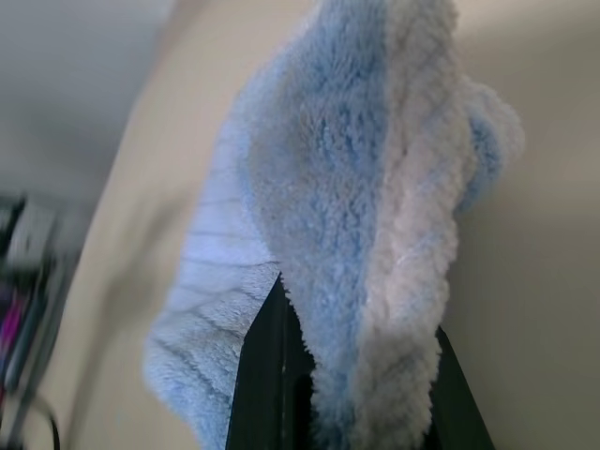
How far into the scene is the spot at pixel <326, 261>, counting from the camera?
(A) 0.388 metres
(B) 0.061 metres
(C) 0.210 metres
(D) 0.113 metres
(B)

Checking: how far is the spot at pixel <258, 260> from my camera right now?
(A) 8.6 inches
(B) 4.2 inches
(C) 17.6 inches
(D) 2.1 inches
(B)

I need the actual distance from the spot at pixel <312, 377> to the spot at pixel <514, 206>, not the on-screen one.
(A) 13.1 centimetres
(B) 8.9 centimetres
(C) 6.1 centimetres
(C)

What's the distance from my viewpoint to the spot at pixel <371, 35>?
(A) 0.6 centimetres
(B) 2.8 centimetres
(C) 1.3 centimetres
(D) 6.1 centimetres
(D)

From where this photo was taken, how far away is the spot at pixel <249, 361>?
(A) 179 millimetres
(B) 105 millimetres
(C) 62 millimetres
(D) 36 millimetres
(C)

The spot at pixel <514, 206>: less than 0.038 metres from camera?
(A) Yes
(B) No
(B)

